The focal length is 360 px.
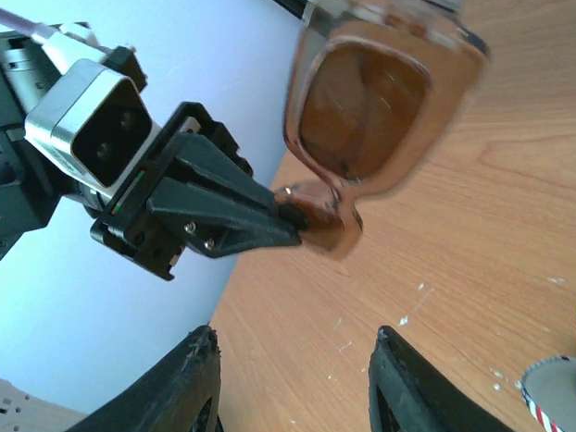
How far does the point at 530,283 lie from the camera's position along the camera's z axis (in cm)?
27.2

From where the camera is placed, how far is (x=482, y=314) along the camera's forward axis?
293 mm

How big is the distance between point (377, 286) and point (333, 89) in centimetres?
33.3

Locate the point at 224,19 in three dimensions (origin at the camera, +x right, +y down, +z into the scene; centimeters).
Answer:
(-11.8, -36.7, 67.2)

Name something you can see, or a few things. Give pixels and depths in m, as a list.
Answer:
- lens (363, 110): 0.102 m

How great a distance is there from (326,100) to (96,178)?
0.12 metres

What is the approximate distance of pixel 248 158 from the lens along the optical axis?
0.76 metres

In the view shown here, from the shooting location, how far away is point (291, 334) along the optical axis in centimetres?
50.3

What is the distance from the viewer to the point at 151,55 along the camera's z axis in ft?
2.11

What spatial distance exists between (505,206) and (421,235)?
3.35 inches

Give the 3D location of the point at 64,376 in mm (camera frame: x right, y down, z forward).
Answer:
(-460, 330, 739)

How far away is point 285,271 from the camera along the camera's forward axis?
0.57m

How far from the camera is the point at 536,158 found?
0.978 feet

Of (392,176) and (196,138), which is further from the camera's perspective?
(196,138)

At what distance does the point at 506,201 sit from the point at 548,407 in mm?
166

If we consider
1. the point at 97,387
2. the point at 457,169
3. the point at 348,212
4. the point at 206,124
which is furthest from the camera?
the point at 97,387

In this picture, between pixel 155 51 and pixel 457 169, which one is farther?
pixel 155 51

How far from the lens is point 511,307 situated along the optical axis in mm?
277
